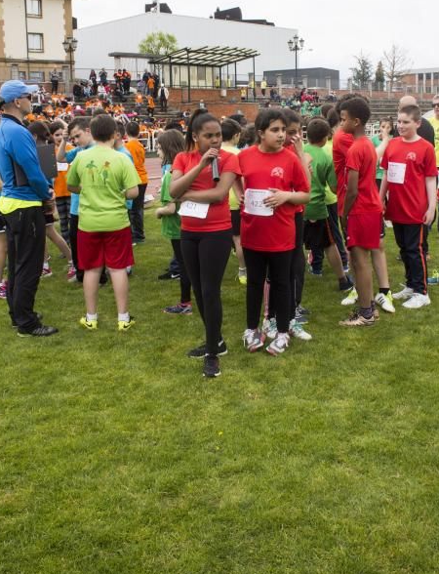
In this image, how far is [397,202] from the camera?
6001 mm

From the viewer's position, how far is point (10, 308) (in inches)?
233

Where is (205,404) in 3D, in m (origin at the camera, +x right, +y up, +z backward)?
(-0.10, -0.82, -4.26)

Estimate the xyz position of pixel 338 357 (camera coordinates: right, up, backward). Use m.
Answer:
(0.97, -0.58, -4.99)

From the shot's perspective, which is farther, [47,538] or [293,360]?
[293,360]

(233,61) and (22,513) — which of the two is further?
(233,61)

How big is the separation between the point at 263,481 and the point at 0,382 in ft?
7.86

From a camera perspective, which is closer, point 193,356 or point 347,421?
point 347,421

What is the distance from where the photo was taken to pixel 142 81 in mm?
36584

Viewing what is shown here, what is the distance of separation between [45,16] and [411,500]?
55027mm

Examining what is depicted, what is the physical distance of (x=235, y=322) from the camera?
5.98 meters

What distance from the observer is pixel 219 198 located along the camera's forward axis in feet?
14.6

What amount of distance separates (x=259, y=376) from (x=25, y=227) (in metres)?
2.54

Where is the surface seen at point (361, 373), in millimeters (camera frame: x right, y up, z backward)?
(1090, -662, -4681)

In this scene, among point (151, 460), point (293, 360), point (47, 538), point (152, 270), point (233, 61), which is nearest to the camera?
point (47, 538)

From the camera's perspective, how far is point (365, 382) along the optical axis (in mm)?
4526

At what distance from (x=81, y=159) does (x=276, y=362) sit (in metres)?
2.49

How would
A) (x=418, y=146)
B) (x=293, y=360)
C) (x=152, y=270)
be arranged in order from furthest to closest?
(x=152, y=270) > (x=418, y=146) > (x=293, y=360)

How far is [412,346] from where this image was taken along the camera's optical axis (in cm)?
520

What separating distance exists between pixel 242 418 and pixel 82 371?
152cm

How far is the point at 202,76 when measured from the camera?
3850 cm

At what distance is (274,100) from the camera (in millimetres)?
41762

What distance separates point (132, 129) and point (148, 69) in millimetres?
40448
